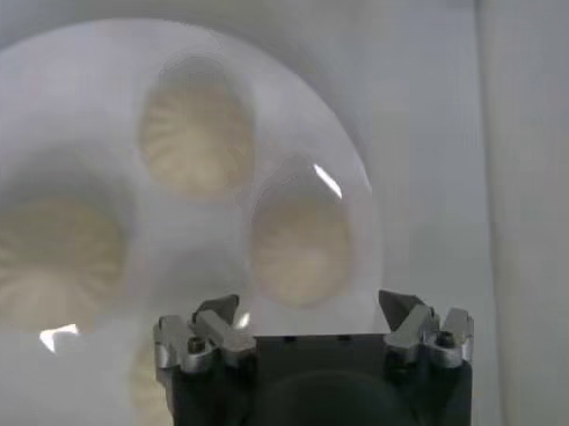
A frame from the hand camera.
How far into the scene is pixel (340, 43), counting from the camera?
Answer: around 347 millimetres
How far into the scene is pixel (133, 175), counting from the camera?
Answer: around 275 millimetres
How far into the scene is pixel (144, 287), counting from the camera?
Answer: around 274 millimetres
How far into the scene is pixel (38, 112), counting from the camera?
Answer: around 249 millimetres
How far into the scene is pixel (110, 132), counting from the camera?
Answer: around 270 millimetres
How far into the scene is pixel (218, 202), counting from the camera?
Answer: around 296 millimetres
